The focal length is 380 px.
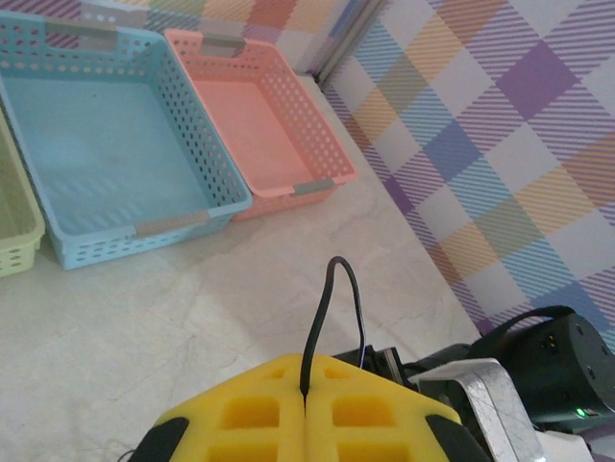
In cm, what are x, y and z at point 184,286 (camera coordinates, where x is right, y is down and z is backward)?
(-13.9, 6.3, -44.4)

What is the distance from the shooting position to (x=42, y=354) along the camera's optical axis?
1.120 ft

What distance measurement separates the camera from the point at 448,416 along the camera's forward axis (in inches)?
2.52

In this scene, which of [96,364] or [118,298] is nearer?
[96,364]

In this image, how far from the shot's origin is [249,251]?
0.52m

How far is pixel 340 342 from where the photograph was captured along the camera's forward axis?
1.695ft

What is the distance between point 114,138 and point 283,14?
402 mm

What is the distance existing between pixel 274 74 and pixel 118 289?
459mm

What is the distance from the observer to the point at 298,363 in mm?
87

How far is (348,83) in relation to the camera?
0.86m

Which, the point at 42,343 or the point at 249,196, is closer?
the point at 42,343

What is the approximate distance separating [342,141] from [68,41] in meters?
0.48

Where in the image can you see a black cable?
(328, 282)

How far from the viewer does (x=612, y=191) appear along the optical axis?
56.2 cm

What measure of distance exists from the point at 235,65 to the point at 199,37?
0.10m

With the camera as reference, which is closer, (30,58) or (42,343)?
(42,343)

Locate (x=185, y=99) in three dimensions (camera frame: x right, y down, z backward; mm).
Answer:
(-157, -180, -510)

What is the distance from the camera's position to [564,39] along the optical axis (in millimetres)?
565
